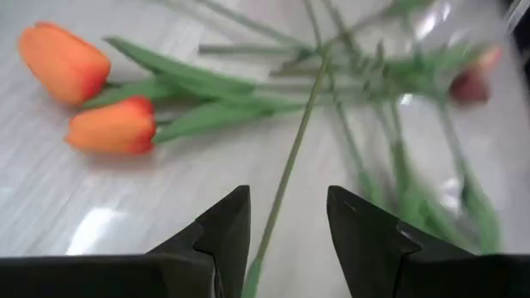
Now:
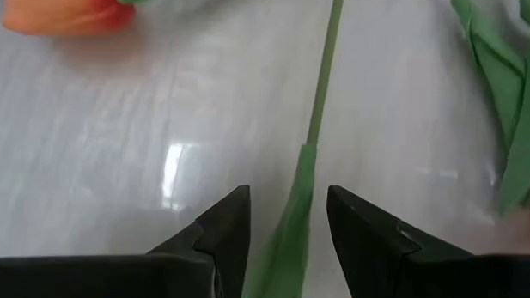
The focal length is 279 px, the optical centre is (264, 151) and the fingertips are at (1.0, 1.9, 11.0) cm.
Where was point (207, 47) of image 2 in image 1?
[195, 167]
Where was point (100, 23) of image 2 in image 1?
[133, 150]
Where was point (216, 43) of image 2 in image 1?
[201, 165]
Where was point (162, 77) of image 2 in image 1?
[159, 184]
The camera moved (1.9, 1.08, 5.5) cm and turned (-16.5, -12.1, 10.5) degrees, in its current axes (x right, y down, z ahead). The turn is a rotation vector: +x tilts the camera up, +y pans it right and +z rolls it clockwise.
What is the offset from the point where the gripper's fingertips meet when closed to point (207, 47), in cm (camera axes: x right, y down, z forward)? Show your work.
Match in image 1: (195, 167)
Lens distortion: small
Without the rotation = (195, 167) rotated by (16.5, 12.1, -10.5) degrees = (251, 93)
Parallax in y = 93 − 47 = 46 px
Pixels from centre = 93 − 151 = -58 px
Depth = (focal length × move down − pixels from centre × move ahead) / parallax = (279 × 1.08 − (-58) × 5.5) / 46 = (301.32 − (-319)) / 46 = 620.32 / 46 = 13.5 cm
Right of the camera = (x − centre x) × depth / focal length = (207 − 264) × 13.5 / 279 = -2.8 cm
Down from the camera = (y − centre y) × depth / focal length = (47 − 151) × 13.5 / 279 = -5.0 cm
Offset = (right, down, depth) − fingertips = (-2.8, -5.0, 13.5) − (1.0, 1.9, 11.0) = (-3.8, -6.9, 2.5) cm
Between the fingers? no
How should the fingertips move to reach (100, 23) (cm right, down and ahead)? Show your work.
Match in image 1: (133, 150)
Lens distortion: small
Without the rotation = (133, 150) rotated by (16.5, 12.1, -10.5) degrees = (191, 89)
Parallax in x = 191 − 100 = 91 px
Pixels from centre = 191 − 264 = -73 px
Depth = (focal length × move right − pixels from centre × move ahead) / parallax = (279 × 1.9 − (-73) × 5.5) / 91 = (530.1 − (-401.5)) / 91 = 931.6 / 91 = 10.2 cm
Right of the camera = (x − centre x) × depth / focal length = (100 − 264) × 10.2 / 279 = -6.0 cm
Down from the camera = (y − centre y) × depth / focal length = (23 − 151) × 10.2 / 279 = -4.7 cm
Offset = (right, down, depth) − fingertips = (-6.0, -4.7, 10.2) − (1.0, 1.9, 11.0) = (-7.0, -6.6, -0.8) cm
Between the fingers? no
